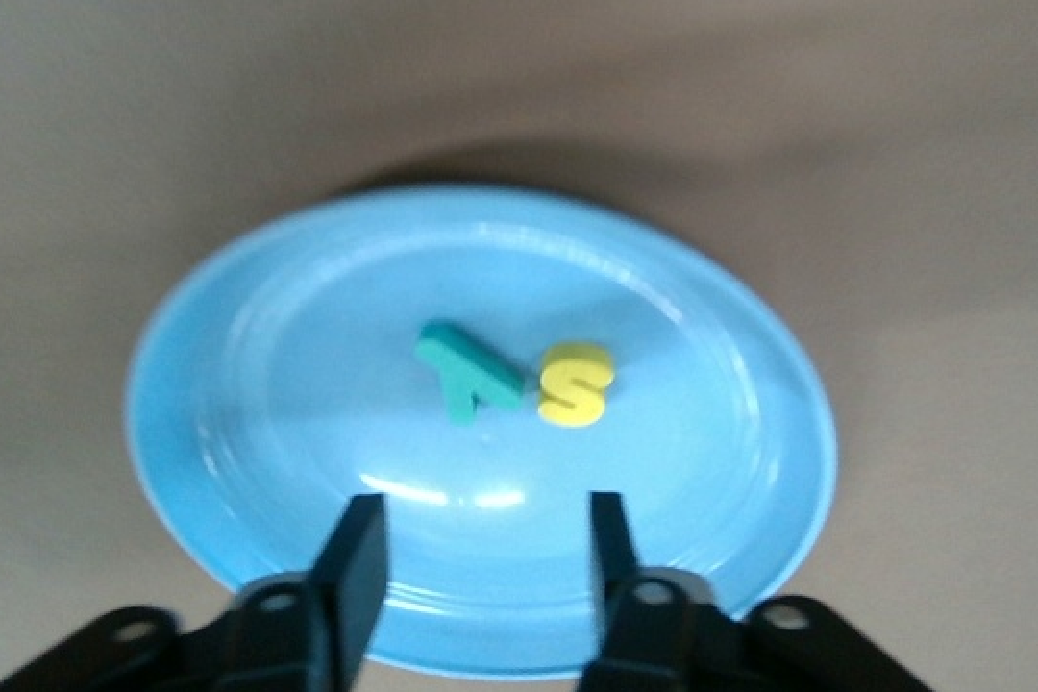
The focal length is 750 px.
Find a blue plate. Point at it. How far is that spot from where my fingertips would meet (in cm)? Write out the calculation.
Where the fingertips would meet: pixel (487, 532), depth ~ 16.4 cm
Blue plate: pixel (283, 396), depth ~ 21.9 cm
Forward = object depth - fingertip depth = 21.9 - 16.4 = 5.5 cm
Right of the fingertips ~ -6.4 cm
Down from the fingertips ~ -1.9 cm
Total distance = sqrt(forward**2 + right**2 + down**2) = sqrt(5.5**2 + (-6.4)**2 + (-1.9)**2) = 8.6 cm
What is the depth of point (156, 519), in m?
0.263
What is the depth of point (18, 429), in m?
0.240
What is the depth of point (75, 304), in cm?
21.1
